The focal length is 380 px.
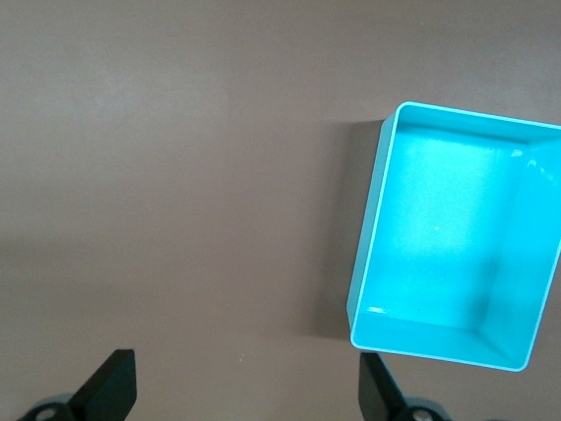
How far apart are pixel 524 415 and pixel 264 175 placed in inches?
22.88

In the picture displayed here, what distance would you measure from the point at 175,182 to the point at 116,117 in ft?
0.419

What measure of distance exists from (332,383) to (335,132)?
0.401m

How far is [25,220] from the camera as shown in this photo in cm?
58.2

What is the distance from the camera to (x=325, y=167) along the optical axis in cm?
56.8

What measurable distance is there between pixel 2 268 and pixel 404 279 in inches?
24.98

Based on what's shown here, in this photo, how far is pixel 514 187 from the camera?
568 millimetres

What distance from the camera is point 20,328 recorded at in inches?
23.89

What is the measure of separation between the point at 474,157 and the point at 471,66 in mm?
130

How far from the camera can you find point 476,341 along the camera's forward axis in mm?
555

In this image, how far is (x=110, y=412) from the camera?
124mm

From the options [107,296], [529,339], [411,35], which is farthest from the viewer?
[107,296]

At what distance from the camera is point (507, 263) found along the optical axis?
0.565 m

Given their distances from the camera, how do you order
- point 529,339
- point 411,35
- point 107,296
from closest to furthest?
point 529,339 → point 411,35 → point 107,296

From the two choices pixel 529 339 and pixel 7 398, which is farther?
pixel 7 398

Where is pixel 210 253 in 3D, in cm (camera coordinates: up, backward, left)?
(-6.6, -58.7, 10.9)

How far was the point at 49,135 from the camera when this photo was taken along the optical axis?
56.5 cm

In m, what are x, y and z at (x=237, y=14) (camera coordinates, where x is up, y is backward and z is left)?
(0.276, -0.540, 0.061)

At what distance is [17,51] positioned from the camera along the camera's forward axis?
54.9cm

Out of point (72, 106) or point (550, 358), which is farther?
point (550, 358)

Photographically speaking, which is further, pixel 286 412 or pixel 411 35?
pixel 286 412

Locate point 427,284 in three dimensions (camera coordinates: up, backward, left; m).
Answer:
(-0.116, -0.589, -0.228)
